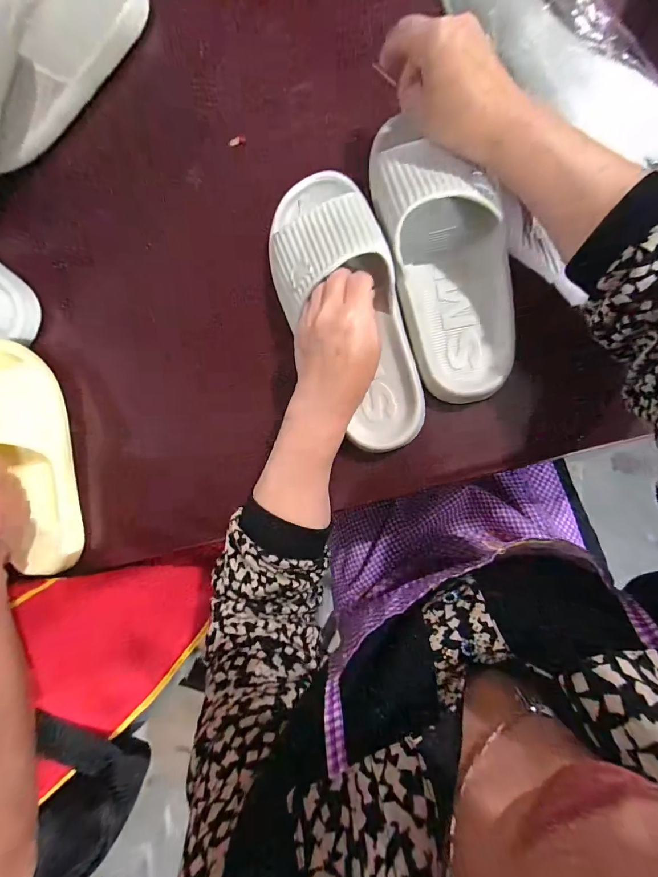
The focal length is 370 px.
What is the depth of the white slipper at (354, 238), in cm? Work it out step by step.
Edges: (306, 178), (385, 453)
Physical span across the line of sight ≈ 26.5 cm
Apparent span = √((385 − 306)² + (453 − 178)²) = 286 px
Distance = focal length × physical span ÷ apparent span = 370 × 26.5 ÷ 286 = 34.3 cm
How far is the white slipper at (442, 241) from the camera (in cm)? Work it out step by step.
Edges: (400, 115), (479, 401)
Physical span across the line of sight ≈ 27.0 cm
Apparent span = √((479 − 400)² + (401 − 115)²) = 297 px
Distance = focal length × physical span ÷ apparent span = 370 × 27.0 ÷ 297 = 33.6 cm
